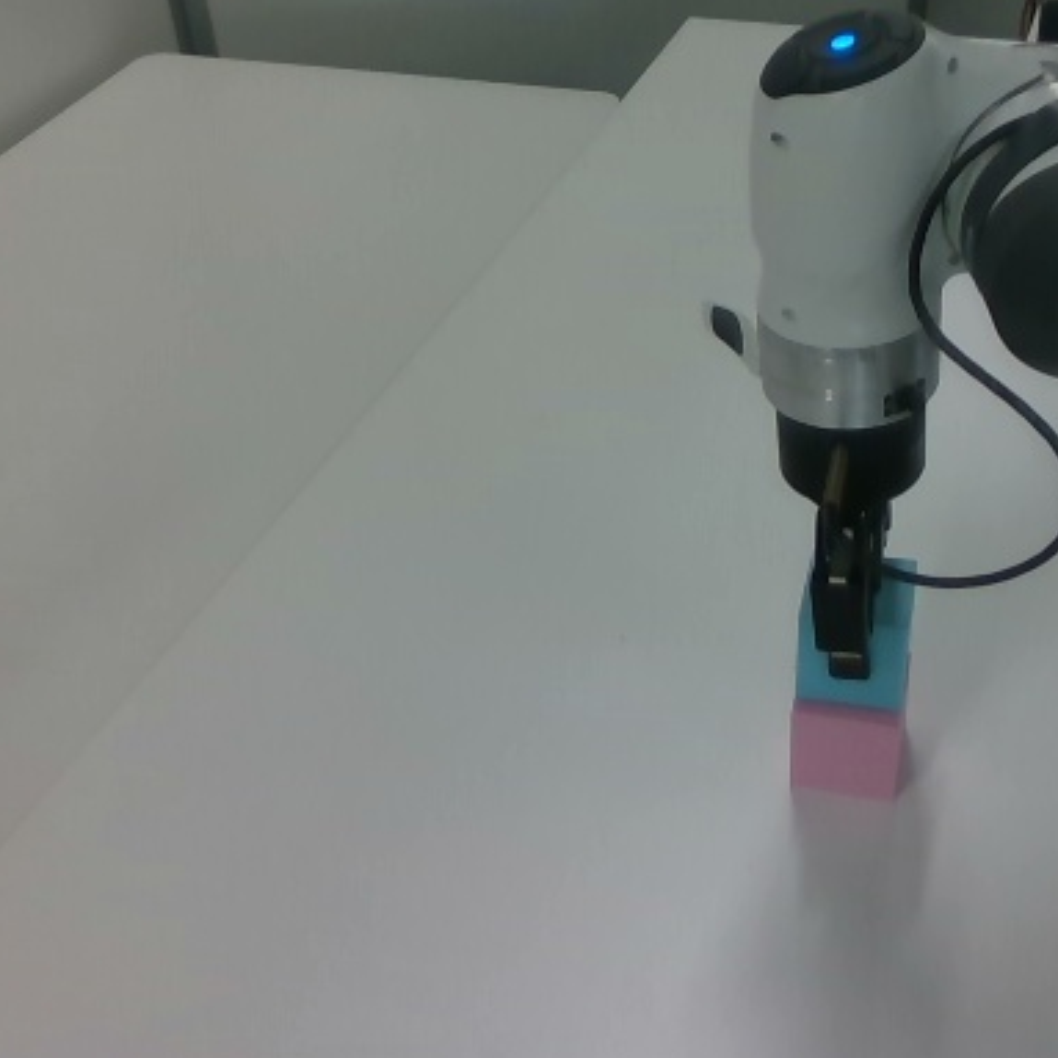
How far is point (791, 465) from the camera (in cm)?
84.1
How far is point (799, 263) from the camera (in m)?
0.748
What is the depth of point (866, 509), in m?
0.835
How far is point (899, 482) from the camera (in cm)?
83.1
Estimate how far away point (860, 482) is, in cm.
82.5
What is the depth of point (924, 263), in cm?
76.2
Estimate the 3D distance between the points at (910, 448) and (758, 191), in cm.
15.9
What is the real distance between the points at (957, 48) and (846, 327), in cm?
12.9
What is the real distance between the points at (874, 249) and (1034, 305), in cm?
8.3
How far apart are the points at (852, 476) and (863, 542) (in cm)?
4.1
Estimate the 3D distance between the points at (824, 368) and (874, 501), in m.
0.090
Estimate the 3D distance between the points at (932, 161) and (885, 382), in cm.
10.7
